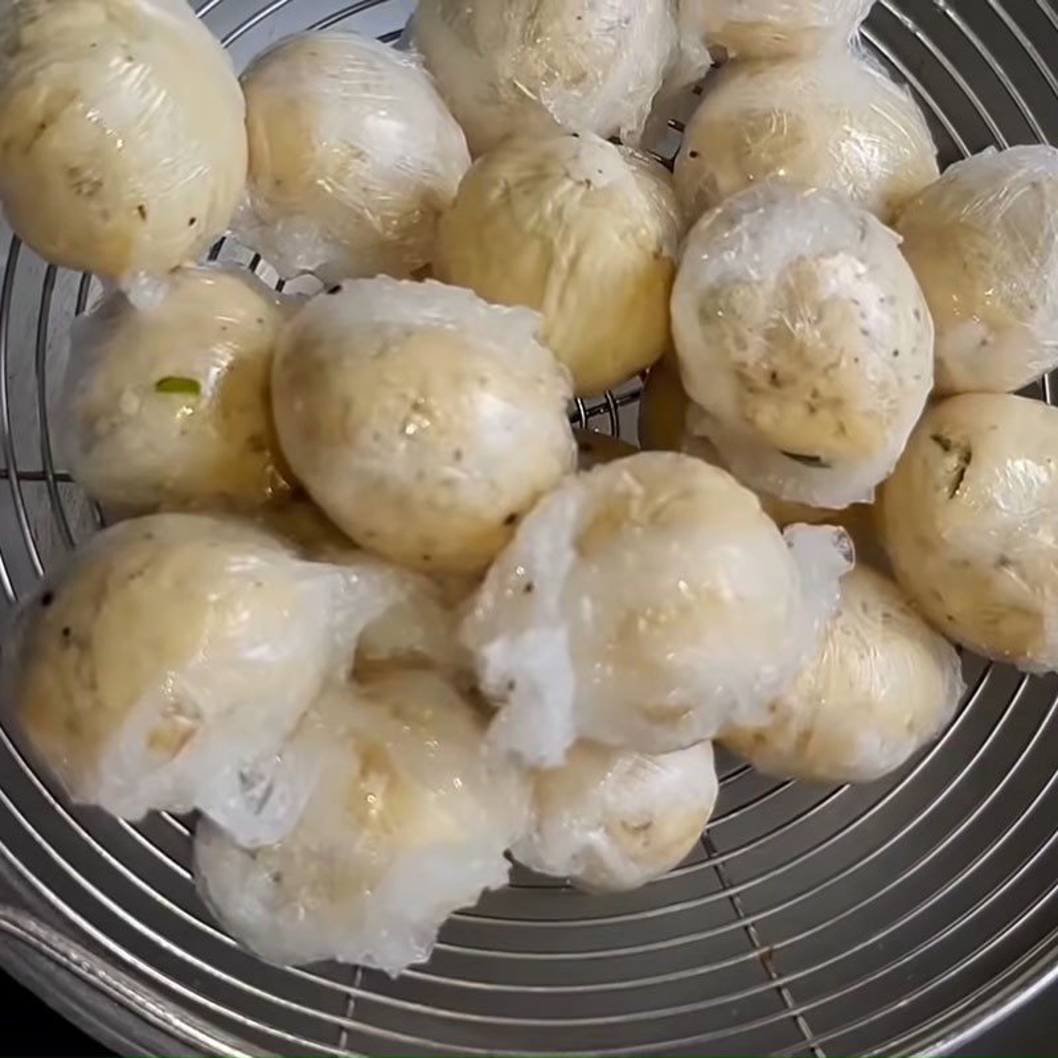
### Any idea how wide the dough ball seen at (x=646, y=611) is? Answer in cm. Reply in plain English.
About 4.2 centimetres, judging by the image.

